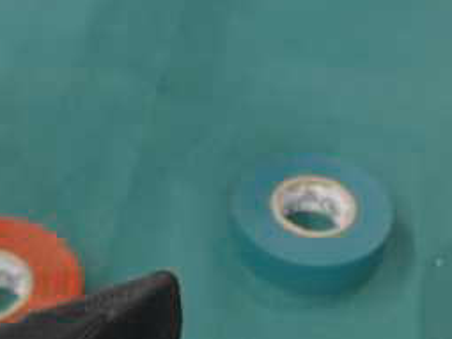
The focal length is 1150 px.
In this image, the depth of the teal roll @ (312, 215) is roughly 50.9 centimeters.
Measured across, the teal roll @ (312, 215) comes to 6.8 centimeters.
